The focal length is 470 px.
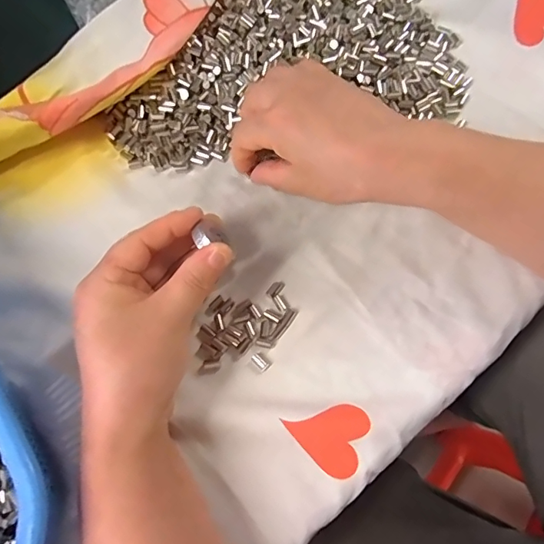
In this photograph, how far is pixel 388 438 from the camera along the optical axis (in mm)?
270

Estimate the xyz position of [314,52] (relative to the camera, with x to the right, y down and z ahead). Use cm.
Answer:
(3.2, -16.6, 35.2)

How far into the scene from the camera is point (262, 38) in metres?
0.36

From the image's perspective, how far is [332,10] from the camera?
0.36 m

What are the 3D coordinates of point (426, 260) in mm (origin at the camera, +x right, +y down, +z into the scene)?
(104, -7, 313)

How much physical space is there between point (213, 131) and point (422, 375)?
8.77 inches

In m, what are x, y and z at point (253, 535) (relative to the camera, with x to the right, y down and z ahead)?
(-0.011, 0.147, 0.261)

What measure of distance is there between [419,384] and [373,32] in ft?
0.87

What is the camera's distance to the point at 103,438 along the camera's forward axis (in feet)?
0.72

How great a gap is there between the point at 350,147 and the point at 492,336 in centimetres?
14.8

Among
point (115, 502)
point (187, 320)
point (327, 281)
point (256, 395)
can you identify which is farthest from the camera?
point (327, 281)

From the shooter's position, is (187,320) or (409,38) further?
(409,38)

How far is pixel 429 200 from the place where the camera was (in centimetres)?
26.7

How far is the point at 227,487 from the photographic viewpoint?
0.27 meters

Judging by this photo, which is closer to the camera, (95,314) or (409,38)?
(95,314)

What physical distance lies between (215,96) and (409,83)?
0.478ft

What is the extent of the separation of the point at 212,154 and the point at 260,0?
0.14 metres

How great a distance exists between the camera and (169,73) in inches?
13.91

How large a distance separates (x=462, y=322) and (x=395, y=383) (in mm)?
59

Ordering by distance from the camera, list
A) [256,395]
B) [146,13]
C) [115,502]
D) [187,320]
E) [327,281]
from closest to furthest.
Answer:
[115,502] < [187,320] < [256,395] < [327,281] < [146,13]

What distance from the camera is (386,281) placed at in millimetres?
308

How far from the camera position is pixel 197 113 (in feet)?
1.14

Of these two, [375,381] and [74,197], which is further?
[74,197]
